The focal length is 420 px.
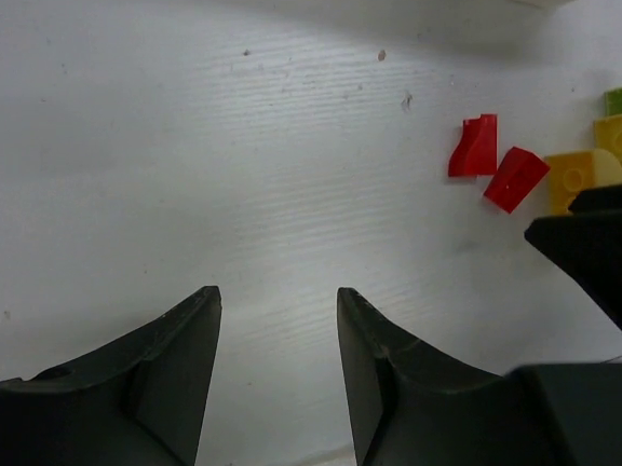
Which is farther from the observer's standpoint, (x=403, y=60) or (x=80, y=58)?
(x=403, y=60)

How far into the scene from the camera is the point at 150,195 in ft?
0.639

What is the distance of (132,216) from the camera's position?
19.3 centimetres

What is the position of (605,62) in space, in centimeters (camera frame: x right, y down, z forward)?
(17.6, -10.2, 25.9)

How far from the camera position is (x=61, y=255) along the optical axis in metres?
0.186

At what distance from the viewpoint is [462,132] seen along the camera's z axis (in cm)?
23.6

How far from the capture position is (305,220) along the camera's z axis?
0.706 ft

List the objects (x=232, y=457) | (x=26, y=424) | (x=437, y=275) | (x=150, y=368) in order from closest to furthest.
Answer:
(x=26, y=424) → (x=150, y=368) → (x=232, y=457) → (x=437, y=275)

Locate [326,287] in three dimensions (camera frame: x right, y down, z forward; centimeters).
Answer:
(0.8, 2.9, 22.0)

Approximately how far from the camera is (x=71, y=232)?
187 mm

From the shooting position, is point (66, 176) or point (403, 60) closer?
point (66, 176)

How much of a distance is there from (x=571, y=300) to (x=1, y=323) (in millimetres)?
311

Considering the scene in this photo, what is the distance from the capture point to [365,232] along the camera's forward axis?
0.224 metres

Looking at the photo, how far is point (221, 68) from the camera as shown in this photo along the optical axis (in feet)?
0.656

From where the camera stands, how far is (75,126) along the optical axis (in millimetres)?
185

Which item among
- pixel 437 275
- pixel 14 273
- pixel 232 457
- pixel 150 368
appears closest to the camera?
pixel 150 368

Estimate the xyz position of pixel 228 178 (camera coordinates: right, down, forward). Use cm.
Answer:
(-4.0, -2.6, 20.4)

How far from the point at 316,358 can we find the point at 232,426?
0.055m

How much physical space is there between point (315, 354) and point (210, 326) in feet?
0.327

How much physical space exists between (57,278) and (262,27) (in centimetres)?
15.1

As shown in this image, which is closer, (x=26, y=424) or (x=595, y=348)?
(x=26, y=424)

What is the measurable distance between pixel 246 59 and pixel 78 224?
109 mm

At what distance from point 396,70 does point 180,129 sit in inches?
4.51
